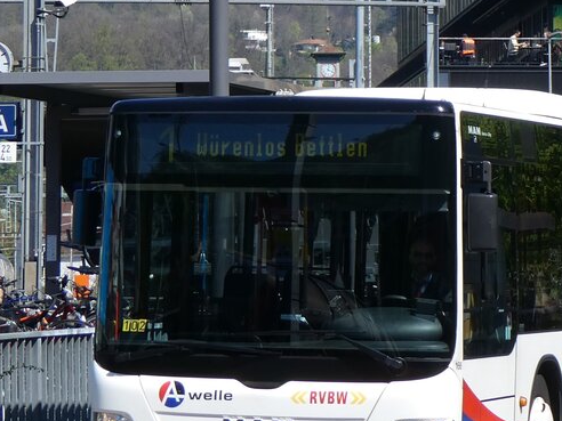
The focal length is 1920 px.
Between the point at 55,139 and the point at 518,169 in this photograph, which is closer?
the point at 518,169

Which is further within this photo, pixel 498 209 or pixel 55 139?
pixel 55 139

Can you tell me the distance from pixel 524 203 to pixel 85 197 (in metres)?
3.16

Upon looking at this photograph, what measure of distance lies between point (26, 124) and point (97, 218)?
79.7ft

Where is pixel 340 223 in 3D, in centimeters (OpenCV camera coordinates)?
(39, 8, 1258)

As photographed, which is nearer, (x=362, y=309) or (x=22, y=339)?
(x=362, y=309)

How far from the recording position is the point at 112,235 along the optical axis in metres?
13.1

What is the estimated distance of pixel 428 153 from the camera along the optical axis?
12.6 metres

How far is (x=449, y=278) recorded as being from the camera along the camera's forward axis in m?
12.4

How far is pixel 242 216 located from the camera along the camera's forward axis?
12707 mm

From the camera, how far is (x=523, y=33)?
7190 centimetres

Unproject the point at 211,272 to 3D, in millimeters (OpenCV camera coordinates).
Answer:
(-456, 407, 12710)

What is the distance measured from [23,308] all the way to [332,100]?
513 inches

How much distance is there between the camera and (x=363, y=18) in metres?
70.4

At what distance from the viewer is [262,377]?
12.5 meters

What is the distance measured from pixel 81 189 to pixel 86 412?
10.7 ft

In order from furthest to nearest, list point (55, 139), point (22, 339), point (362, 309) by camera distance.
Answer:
point (55, 139), point (22, 339), point (362, 309)

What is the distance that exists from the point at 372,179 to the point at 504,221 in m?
1.22

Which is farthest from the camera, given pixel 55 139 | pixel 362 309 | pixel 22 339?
pixel 55 139

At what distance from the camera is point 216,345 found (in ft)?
41.3

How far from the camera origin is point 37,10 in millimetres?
29480

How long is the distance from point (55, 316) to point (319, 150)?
11.9m

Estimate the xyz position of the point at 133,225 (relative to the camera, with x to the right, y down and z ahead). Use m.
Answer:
(-1.00, 0.10, 13.00)
